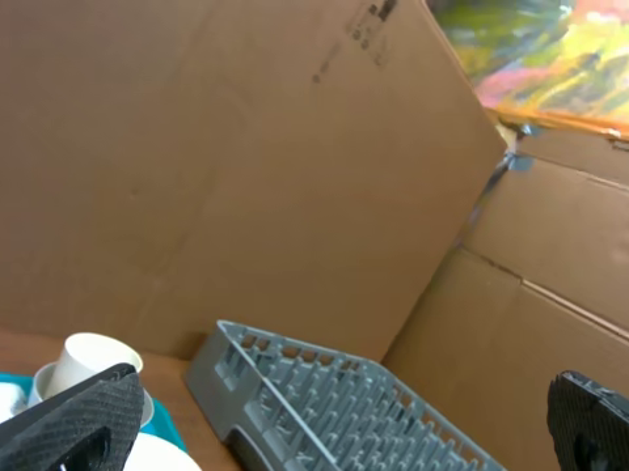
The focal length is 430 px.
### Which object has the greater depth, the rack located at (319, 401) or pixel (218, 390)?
the rack located at (319, 401)

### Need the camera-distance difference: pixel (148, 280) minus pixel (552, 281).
-26.5 centimetres

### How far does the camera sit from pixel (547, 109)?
110.7 centimetres

